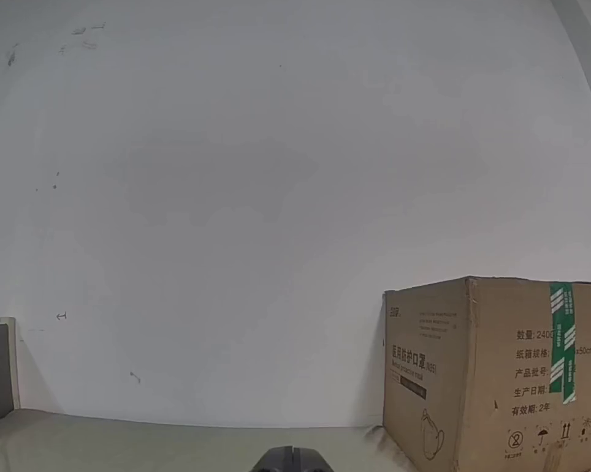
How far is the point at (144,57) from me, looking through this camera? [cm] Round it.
143 cm, roughly.
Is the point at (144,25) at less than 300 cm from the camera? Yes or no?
Yes
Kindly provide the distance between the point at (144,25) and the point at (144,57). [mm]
Close to 242 mm.
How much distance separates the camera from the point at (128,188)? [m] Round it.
Estimated at 1.29 m.
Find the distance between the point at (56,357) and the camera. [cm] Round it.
113 cm.
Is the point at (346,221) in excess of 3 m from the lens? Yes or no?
No
